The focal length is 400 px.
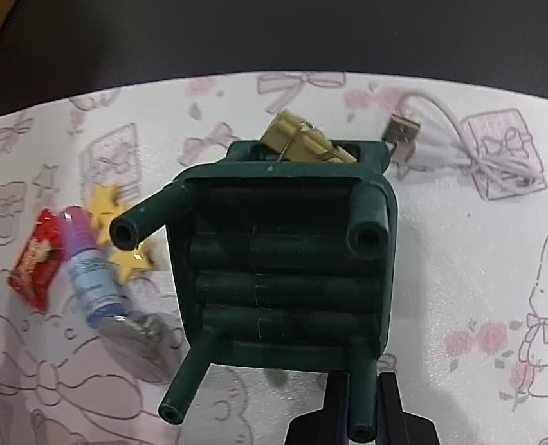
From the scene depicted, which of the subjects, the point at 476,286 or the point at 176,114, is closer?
the point at 476,286

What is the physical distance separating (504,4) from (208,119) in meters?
0.17

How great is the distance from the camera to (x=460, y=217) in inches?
6.04

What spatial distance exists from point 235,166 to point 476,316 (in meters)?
0.11

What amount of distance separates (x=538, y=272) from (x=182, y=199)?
14.3cm

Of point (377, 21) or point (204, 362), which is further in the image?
point (377, 21)

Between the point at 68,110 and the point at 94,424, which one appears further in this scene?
the point at 68,110

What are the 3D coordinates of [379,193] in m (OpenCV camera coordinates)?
(0.025, -0.007, 0.091)

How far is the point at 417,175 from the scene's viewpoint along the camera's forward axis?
0.16m

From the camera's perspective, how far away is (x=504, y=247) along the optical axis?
0.481 feet

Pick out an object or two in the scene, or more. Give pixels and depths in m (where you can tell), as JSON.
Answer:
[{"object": "dark green miniature chair", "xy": [283, 267], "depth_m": 0.115}, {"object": "gold clip", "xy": [303, 139], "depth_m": 0.133}, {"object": "white cable", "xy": [488, 166]}]

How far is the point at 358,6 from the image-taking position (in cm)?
18.8

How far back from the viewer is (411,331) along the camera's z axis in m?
0.15

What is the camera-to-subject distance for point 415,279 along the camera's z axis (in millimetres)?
151

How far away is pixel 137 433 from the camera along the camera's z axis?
0.16 meters

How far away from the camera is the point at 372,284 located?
11.1cm

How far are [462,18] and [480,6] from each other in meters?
0.02

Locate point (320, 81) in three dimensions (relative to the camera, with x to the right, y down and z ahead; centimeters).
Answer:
(2.0, -6.7, 18.0)
